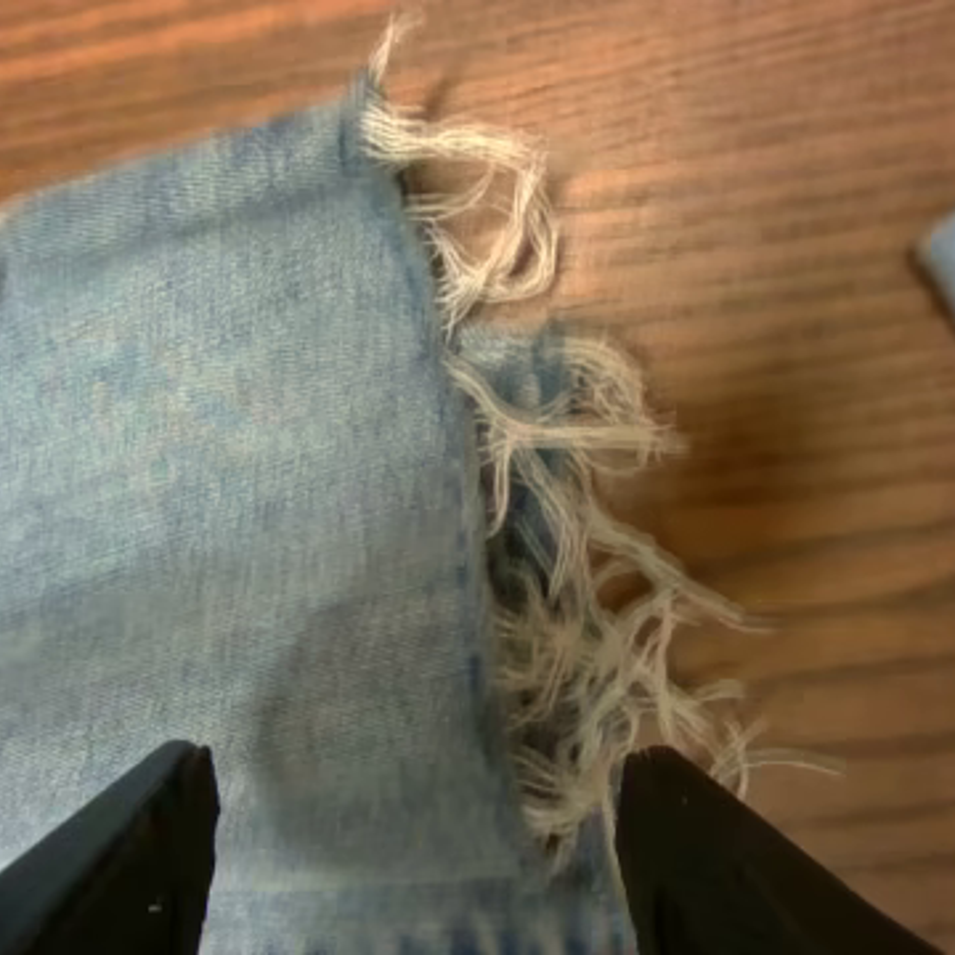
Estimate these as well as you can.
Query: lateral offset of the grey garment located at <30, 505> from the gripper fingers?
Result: Maybe 68 mm left.
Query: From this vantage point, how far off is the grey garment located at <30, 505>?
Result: Depth: 151 mm.
